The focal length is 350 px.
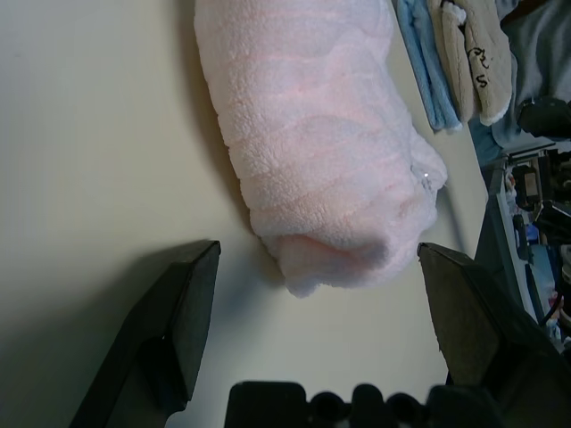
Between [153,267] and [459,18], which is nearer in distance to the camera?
[153,267]

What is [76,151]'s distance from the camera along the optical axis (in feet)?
0.30

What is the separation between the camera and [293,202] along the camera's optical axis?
0.424 ft

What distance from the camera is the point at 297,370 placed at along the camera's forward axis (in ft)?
0.49

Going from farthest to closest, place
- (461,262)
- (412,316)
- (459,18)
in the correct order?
(459,18) > (412,316) > (461,262)

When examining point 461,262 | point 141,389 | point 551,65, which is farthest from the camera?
point 551,65

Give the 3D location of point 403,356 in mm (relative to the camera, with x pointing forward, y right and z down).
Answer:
(241, 81, 93)

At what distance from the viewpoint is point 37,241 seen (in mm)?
83

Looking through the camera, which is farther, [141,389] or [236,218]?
[236,218]

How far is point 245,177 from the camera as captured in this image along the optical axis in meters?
0.13

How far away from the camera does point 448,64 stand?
399 millimetres

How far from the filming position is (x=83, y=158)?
94mm

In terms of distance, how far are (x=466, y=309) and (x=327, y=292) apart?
0.09 meters

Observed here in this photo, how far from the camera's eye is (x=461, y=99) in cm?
40.8

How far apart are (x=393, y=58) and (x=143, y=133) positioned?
12.66 inches

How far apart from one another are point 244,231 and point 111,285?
0.06 metres

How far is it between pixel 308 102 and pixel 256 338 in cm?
9.0

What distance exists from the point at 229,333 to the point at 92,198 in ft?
0.21

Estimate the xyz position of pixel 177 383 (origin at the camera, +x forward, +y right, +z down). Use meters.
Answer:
(0.082, -0.025, 0.038)

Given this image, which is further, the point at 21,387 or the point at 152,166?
the point at 152,166

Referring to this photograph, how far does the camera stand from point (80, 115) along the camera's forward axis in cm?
9.5

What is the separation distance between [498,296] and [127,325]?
0.286ft

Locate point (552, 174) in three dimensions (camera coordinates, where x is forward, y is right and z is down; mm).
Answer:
(283, 216, -37)
